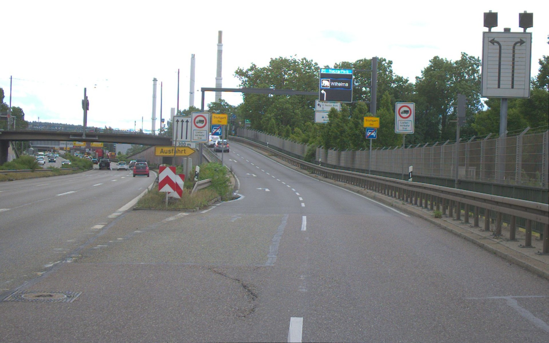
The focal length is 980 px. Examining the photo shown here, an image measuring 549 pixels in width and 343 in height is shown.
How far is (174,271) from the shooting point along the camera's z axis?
13.2 m

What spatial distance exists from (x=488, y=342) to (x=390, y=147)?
50.4 metres

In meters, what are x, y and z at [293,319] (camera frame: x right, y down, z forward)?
(0.20, 1.45, 9.44)

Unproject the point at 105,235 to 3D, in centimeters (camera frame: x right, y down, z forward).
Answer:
(-332, 132, 1945)

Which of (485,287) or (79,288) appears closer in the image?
(79,288)

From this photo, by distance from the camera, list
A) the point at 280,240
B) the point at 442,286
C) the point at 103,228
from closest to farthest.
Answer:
the point at 442,286
the point at 280,240
the point at 103,228

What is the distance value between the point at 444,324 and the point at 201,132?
129ft

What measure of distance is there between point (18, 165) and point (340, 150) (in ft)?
84.6

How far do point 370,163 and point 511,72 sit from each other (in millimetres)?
37943

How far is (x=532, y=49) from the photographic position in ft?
82.4

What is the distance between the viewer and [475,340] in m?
8.47

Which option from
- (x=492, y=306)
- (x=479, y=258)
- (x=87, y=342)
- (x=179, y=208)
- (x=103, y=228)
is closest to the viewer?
(x=87, y=342)

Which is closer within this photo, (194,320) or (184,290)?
(194,320)

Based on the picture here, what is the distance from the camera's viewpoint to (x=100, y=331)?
8610 mm

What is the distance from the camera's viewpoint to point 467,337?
8551mm

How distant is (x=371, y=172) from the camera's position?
59984 mm

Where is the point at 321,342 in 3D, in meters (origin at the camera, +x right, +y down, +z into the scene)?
(0.41, 1.46, 8.27)

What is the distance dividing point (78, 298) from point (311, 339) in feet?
10.5

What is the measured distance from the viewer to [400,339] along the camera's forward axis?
847 cm

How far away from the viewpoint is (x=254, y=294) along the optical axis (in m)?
11.3

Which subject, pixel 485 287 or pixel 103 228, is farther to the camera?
pixel 103 228

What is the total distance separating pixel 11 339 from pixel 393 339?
3239 mm

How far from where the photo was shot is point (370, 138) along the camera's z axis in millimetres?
66002
